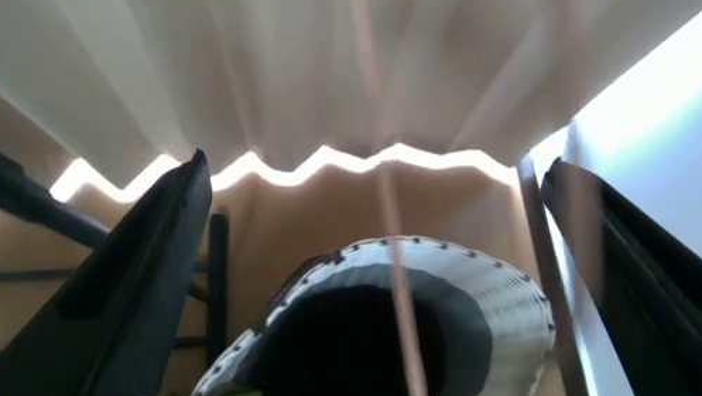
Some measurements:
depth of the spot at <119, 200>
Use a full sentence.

The camera is separated from the spot at <119, 200> by 1.006 m.

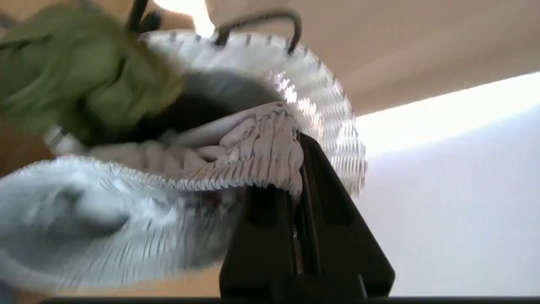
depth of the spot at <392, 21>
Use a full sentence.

The camera is separated from the spot at <392, 21> by 0.743 m.

